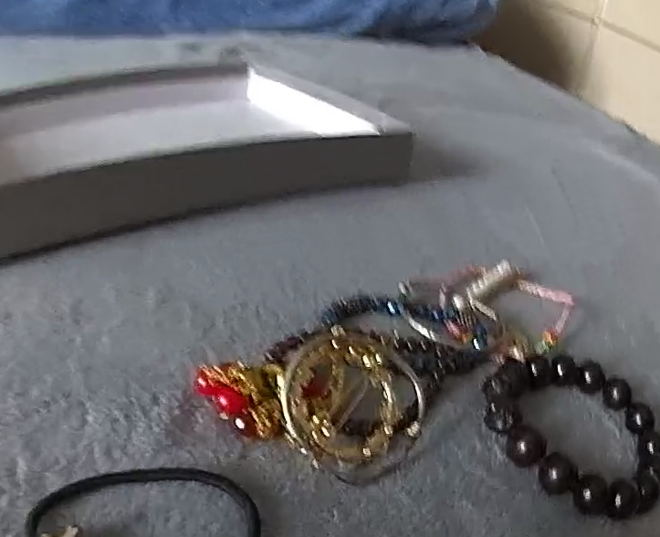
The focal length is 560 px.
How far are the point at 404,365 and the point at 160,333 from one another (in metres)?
0.089

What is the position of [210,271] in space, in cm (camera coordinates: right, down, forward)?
(-5.1, 0.1, 24.1)

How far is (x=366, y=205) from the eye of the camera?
33.1 cm

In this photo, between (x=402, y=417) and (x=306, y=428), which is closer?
(x=306, y=428)

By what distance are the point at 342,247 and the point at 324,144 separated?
0.066 meters

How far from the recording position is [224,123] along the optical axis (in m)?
0.415

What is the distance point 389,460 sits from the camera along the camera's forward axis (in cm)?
17.0

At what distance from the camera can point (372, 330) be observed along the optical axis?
0.749 feet

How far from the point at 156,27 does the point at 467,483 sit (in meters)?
0.930

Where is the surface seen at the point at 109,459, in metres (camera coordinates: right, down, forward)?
(-0.064, 0.055, 0.147)

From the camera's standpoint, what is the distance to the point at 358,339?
7.24 inches

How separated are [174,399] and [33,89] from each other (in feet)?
0.988

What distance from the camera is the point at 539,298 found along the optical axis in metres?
0.285

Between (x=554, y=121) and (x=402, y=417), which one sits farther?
(x=554, y=121)

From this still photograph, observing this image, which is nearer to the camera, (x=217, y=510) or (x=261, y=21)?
(x=217, y=510)

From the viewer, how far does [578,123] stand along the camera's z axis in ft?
2.481

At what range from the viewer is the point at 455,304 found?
258 millimetres

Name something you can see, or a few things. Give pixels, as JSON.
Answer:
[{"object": "bead bracelet", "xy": [577, 438]}]
